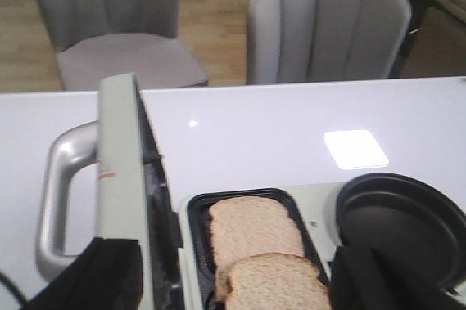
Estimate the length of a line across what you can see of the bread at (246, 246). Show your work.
Real span ~ 9.8 cm
Endpoints: (213, 250), (301, 242)
Apparent span = sqrt((301 - 213)**2 + (250 - 242)**2) = 88 px
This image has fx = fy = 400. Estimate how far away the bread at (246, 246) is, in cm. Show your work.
Distance from the camera = focal length * real span / apparent span = 400 * 9.8 / 88 = 44.5 cm
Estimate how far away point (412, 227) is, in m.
0.500
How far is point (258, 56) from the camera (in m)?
1.176
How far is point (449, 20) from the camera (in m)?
1.577
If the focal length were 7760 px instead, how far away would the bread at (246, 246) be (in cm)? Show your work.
Distance from the camera = focal length * real span / apparent span = 7760 * 9.8 / 88 = 864.2 cm
